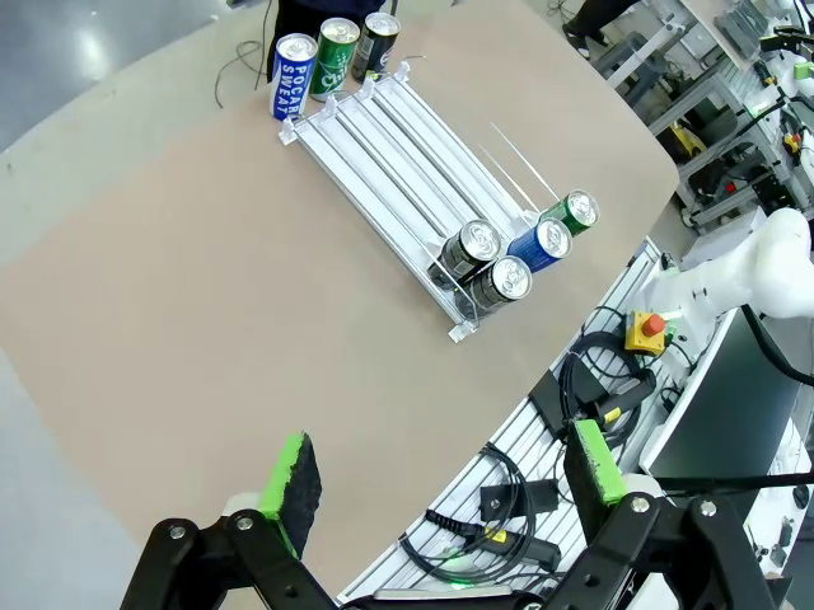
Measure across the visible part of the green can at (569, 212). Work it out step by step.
Actual span ≈ 4.7 cm
Endpoints: (561, 200), (583, 230)
Apparent span = √((583 - 561)² + (230 - 200)²) = 37 px
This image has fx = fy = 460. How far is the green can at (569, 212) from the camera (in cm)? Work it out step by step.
Depth = focal length · actual span / apparent span = 460 · 4.7 / 37 = 58.4 cm
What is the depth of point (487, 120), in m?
0.729
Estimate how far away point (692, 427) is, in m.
0.815
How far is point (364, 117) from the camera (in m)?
0.646
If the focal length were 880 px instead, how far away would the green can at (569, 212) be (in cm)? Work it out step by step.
Depth = focal length · actual span / apparent span = 880 · 4.7 / 37 = 111.8 cm
